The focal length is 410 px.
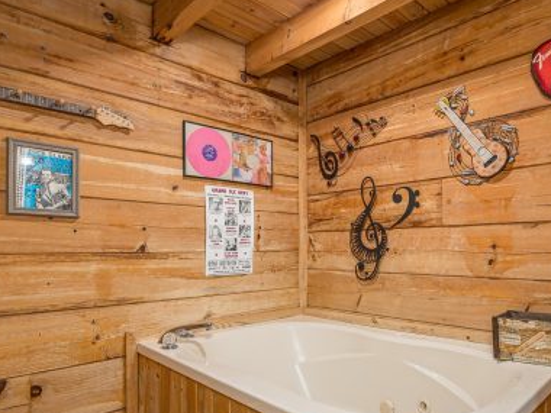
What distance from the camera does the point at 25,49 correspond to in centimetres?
198

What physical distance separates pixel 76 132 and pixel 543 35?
207 centimetres

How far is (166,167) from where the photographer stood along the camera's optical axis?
7.44 ft

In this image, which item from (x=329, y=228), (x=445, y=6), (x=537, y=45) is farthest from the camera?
(x=329, y=228)

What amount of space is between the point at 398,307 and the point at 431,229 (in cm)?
47

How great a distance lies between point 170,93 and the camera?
7.66ft

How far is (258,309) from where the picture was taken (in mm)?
2515

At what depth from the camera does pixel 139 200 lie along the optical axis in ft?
7.11

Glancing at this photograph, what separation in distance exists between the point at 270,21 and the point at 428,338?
1.86 m

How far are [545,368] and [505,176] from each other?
86cm

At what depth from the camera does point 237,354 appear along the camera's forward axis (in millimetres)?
2120

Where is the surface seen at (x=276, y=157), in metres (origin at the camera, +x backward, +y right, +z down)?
(-2.71, 0.03, -0.30)

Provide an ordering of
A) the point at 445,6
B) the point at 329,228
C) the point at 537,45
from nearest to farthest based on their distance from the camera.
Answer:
1. the point at 537,45
2. the point at 445,6
3. the point at 329,228

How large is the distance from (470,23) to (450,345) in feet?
5.00

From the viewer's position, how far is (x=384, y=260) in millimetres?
2238

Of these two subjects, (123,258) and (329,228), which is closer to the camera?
(123,258)

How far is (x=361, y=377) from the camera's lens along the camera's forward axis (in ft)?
6.36

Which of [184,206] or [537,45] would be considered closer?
[537,45]

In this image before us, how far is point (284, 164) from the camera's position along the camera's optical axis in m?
2.74

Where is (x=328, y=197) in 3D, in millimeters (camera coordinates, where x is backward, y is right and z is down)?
(-2624, 349, -45)

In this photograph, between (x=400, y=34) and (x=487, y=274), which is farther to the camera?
(x=400, y=34)

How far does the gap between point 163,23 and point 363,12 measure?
37.9 inches

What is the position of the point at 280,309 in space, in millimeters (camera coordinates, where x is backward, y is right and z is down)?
(-2612, 44, 665)
